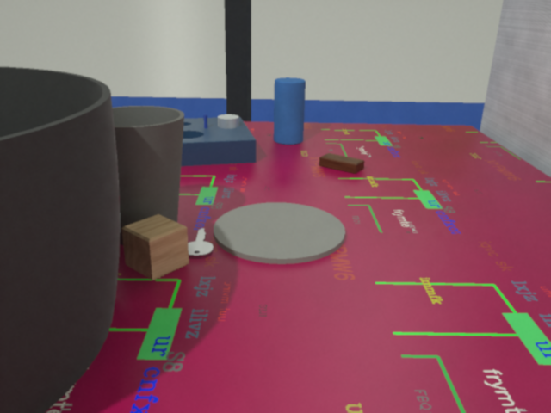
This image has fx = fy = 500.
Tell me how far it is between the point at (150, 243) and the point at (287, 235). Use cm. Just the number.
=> 11
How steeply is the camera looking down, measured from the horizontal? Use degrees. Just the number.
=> 23
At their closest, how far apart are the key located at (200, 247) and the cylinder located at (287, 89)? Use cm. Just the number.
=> 26
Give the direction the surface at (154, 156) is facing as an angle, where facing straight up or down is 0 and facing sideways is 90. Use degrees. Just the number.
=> 83
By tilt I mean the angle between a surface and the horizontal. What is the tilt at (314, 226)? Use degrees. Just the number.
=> 0
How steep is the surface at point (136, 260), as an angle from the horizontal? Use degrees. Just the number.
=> 90
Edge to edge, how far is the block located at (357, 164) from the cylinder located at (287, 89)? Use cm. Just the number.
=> 8
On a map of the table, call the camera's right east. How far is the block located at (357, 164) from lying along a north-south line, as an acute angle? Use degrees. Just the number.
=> 56
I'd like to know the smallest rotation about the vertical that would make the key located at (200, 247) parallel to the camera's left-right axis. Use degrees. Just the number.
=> 89
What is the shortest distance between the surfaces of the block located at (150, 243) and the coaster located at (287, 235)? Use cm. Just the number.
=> 3
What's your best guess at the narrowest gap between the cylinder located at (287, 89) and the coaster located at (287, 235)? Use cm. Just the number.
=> 20
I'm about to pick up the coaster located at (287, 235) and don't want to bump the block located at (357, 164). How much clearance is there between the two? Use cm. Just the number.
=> 11
